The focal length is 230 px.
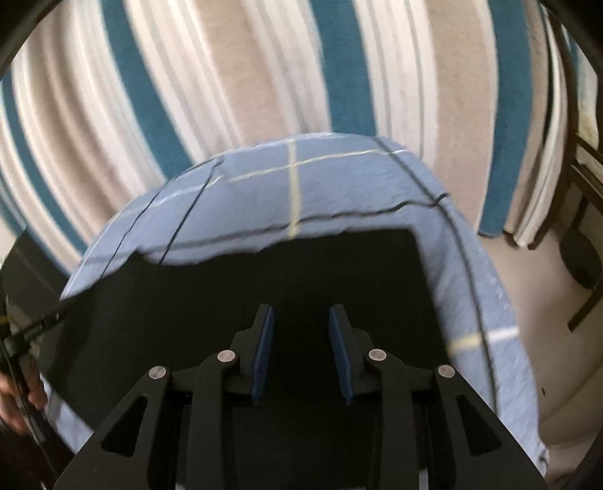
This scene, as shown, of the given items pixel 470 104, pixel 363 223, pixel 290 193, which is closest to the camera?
pixel 363 223

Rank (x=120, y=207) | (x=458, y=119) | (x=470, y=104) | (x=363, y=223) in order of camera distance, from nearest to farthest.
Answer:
(x=363, y=223), (x=470, y=104), (x=458, y=119), (x=120, y=207)

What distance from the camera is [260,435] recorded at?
0.096 metres

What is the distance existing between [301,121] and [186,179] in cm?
26.9

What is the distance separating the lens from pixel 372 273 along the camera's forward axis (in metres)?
0.147

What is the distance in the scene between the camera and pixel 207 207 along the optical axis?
0.294m

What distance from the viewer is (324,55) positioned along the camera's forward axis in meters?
0.304

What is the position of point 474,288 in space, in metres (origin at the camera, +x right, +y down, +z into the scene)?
(0.125, 0.026, 0.130)

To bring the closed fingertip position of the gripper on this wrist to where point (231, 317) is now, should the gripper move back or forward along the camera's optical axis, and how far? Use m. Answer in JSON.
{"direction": "forward", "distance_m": 0.027}

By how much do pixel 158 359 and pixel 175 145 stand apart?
1.549 feet

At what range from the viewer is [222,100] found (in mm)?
410

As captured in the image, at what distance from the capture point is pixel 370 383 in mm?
65

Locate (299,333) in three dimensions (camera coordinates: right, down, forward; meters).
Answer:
(0.000, 0.048, 0.134)

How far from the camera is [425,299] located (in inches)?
4.88

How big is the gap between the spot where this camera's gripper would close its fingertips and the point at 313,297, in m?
0.021

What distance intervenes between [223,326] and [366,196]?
0.183m

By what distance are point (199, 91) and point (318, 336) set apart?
0.528 metres

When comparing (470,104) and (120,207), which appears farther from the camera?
(120,207)

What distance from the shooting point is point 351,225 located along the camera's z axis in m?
0.198

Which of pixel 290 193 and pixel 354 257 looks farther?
pixel 290 193

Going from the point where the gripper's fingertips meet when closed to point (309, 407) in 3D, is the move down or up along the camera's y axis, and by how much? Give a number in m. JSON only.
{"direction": "down", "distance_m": 0.045}

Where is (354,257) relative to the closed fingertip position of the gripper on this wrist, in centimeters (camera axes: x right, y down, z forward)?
(3.7, -3.3, 3.0)

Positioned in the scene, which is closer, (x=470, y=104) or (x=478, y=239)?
(x=478, y=239)

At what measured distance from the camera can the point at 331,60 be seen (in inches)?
12.22

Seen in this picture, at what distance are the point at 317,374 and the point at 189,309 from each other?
0.380 feet

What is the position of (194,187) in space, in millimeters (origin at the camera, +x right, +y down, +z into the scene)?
(-185, -114, 365)

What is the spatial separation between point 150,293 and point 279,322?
0.144m
